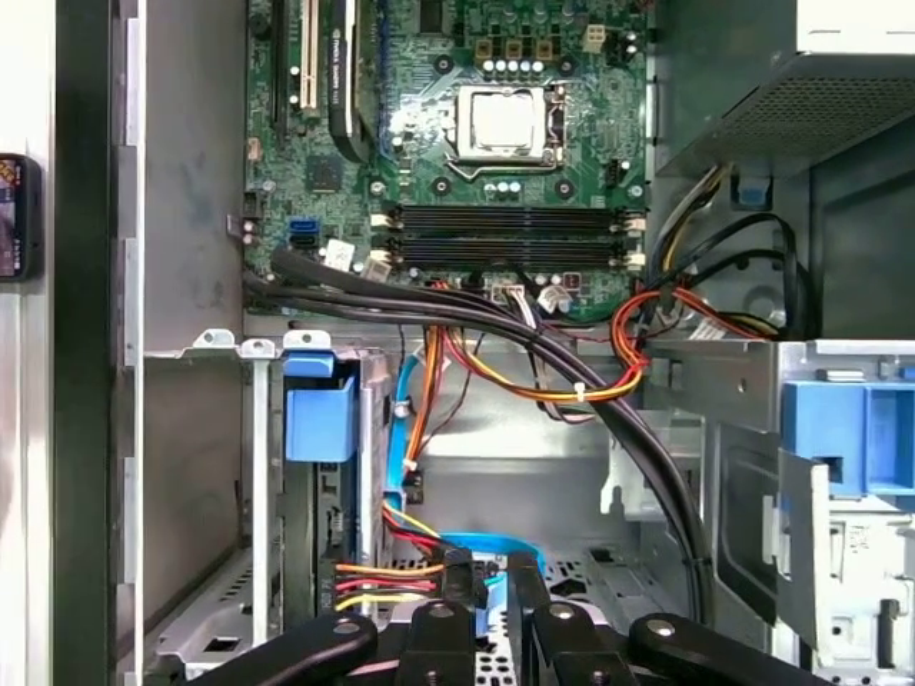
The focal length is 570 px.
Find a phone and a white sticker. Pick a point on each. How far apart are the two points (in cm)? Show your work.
Phone: pixel (20, 172), depth ≈ 34.8 cm
White sticker: pixel (340, 250), depth ≈ 27.7 cm
Difference across the image ≈ 22.4 cm
Depth difference = 34.8 - 27.7 = 7.1 cm
Distance = √(difference across the image² + depth difference²) = √(22.4² + 7.1²) = 23.5 cm
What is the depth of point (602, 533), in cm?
36.5
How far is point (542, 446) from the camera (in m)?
0.36
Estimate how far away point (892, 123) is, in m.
0.27
